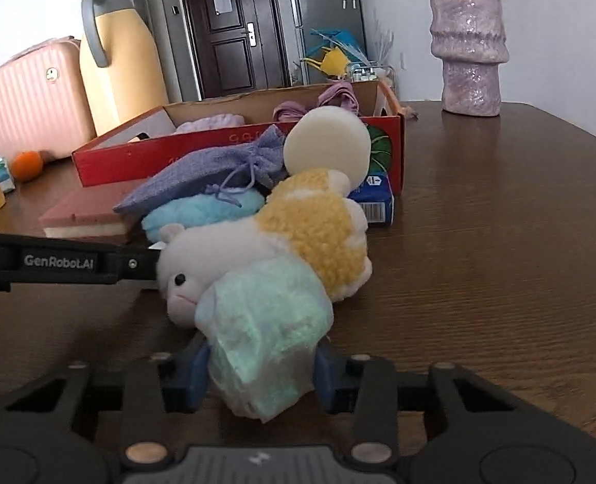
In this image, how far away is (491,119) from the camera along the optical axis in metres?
0.543

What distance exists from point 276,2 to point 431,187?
184.15 inches

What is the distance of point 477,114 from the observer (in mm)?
556

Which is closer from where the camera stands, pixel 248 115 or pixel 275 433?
pixel 275 433

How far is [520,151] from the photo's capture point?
0.405 m

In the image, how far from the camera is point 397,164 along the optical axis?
31.0 cm

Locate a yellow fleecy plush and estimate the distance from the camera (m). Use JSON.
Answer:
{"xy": [322, 228], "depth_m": 0.185}

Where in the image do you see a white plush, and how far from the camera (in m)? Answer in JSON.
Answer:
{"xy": [204, 257], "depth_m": 0.187}

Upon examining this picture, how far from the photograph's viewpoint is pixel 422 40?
1.386 m

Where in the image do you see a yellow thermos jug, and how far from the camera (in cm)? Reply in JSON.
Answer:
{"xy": [119, 58], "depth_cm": 50.4}

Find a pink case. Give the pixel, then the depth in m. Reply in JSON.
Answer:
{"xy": [29, 97], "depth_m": 0.553}

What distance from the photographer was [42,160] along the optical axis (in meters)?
0.589

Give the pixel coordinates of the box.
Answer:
(240,143)

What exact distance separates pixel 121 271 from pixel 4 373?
0.117 meters

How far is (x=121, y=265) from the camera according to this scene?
16.9cm

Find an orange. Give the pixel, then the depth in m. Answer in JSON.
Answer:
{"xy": [26, 164], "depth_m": 0.555}

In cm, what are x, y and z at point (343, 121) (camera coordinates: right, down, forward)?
(3.1, -8.0, 24.7)

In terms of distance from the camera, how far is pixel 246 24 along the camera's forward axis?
13.683 feet

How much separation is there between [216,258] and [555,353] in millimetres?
179

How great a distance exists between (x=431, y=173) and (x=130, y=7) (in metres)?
0.542

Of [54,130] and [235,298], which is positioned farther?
[54,130]

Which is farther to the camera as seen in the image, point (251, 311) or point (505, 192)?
point (505, 192)

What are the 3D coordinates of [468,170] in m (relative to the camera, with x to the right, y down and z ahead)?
(0.176, -0.074, 0.363)
